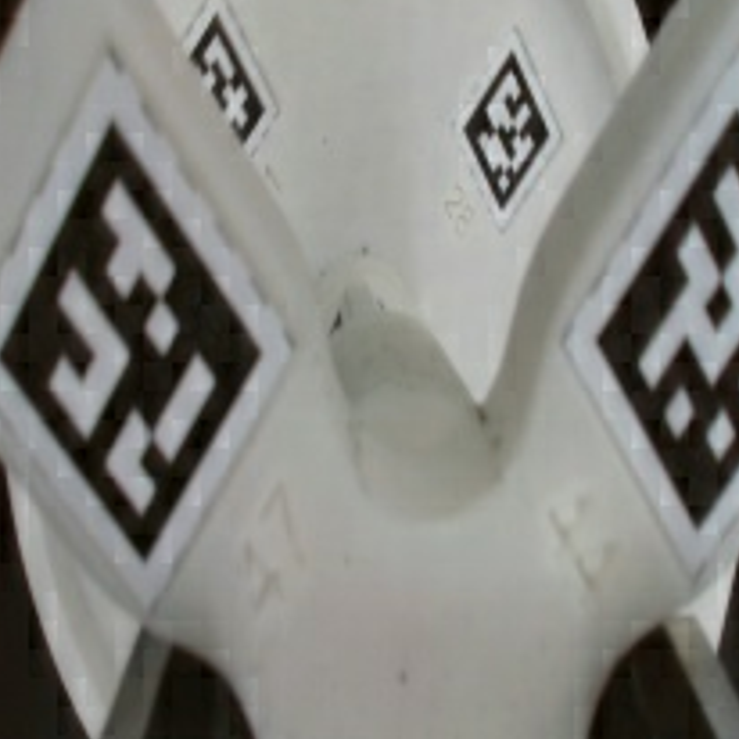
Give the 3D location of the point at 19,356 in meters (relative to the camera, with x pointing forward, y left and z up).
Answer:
(0.061, 0.037, 0.001)

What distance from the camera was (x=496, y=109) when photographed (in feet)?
0.574

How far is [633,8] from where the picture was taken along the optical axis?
6.33 inches

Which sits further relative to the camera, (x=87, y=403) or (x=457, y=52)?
(x=457, y=52)

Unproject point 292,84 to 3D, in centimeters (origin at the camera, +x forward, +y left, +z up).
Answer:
(16.9, 2.3, 4.8)

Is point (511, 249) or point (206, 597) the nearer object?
point (206, 597)

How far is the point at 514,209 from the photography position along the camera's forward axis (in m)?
0.180

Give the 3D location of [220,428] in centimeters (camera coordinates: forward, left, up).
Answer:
(6.4, 1.7, -0.4)

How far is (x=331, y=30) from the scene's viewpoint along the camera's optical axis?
0.167m

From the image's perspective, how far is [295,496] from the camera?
67 millimetres

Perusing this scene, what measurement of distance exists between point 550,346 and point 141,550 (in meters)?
0.049

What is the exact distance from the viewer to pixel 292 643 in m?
0.072

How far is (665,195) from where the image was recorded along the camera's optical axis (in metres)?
0.060

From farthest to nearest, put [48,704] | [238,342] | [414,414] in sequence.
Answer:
[48,704] → [414,414] → [238,342]

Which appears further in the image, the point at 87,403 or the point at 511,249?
the point at 511,249

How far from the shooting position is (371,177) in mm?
175

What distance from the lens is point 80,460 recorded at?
0.210 feet

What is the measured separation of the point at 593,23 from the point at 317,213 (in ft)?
0.292

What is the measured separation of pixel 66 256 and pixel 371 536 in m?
0.038

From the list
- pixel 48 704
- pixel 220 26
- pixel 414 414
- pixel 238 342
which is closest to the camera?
pixel 238 342
